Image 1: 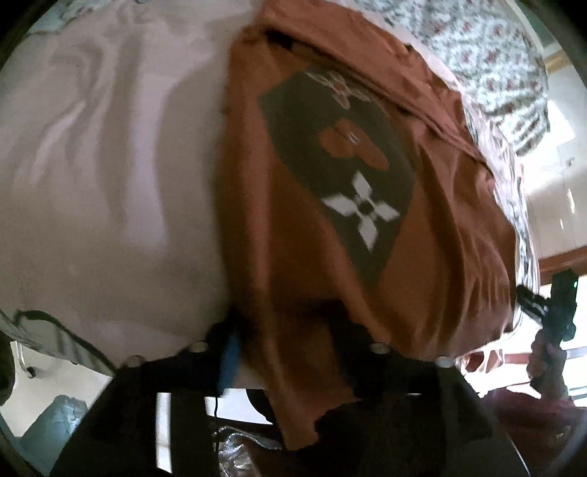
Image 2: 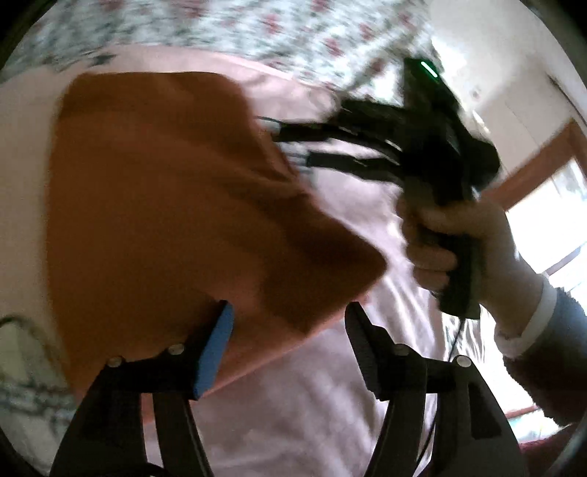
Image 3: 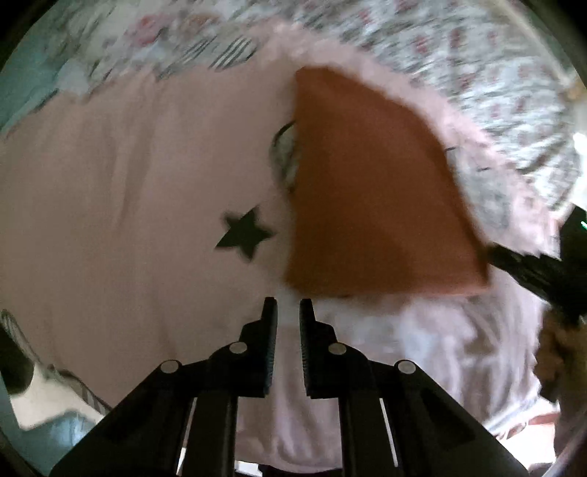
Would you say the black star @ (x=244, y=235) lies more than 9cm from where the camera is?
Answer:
yes
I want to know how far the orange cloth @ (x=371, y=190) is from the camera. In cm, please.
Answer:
It's 16.4cm away.
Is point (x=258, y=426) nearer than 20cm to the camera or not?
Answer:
yes
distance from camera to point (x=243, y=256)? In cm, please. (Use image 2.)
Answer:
Close to 15.9cm.
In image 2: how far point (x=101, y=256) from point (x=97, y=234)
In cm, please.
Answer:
The distance is about 1.7cm.
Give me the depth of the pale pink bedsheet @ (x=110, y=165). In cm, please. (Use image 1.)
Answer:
Its depth is about 9.4cm.
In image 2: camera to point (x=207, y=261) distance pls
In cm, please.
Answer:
Looks like 14.6cm.
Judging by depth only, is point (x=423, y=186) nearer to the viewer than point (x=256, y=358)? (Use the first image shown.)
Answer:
no
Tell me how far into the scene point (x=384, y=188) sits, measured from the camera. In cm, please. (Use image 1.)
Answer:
16.6cm, roughly.
